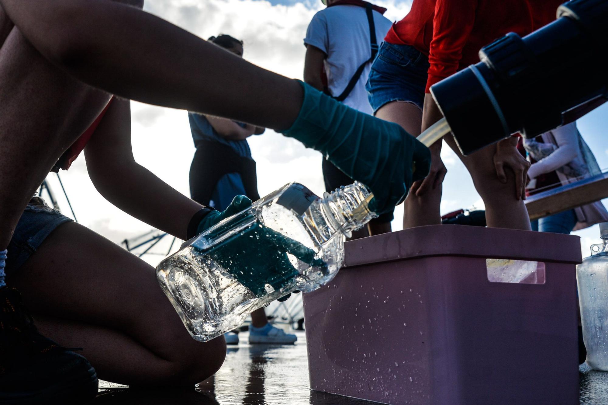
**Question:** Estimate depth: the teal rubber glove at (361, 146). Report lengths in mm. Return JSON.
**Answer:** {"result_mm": 870}

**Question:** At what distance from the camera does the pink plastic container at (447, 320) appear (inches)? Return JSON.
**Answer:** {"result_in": 36.5}

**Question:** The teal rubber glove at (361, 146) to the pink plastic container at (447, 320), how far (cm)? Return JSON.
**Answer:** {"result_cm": 25.6}

